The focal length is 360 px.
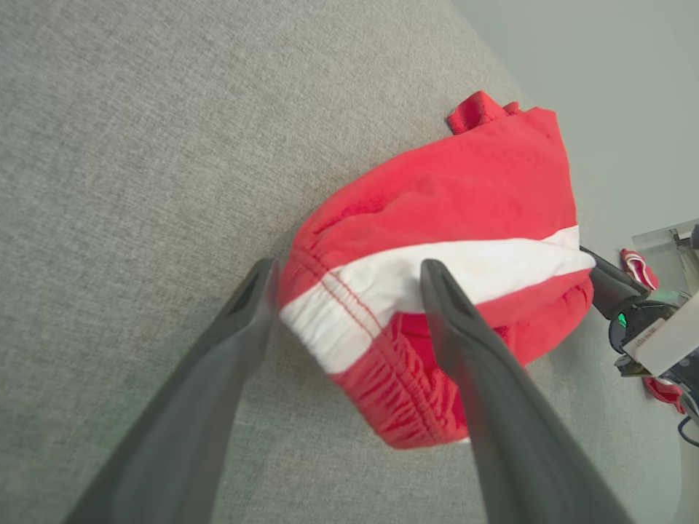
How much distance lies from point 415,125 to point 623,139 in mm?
834

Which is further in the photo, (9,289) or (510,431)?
(9,289)

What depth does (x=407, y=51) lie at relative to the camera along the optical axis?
0.23 meters

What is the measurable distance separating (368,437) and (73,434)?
0.11 metres

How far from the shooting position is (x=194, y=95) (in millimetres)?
128

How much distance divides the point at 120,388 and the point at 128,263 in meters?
0.04

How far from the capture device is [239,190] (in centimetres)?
13.3

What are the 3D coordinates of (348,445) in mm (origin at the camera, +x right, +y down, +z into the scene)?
(0, 76, 150)

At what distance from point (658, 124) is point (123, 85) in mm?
985

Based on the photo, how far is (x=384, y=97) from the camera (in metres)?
0.20

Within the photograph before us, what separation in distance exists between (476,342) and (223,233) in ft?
0.30

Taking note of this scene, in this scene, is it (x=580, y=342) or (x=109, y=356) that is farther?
(x=580, y=342)

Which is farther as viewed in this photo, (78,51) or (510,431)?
(78,51)

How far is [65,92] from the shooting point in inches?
4.03

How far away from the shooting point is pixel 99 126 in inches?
4.21

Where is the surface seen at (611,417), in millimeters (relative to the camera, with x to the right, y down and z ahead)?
(227, 135, 313)

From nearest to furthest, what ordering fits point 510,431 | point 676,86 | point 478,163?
point 510,431, point 478,163, point 676,86

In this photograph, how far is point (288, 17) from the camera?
6.60 inches

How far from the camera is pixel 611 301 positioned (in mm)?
245

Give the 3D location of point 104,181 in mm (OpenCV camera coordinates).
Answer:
(-75, -25, 106)

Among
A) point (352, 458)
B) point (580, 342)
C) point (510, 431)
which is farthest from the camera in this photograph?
point (580, 342)

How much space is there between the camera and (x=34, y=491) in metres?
0.09

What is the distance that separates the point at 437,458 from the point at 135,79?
0.683 ft
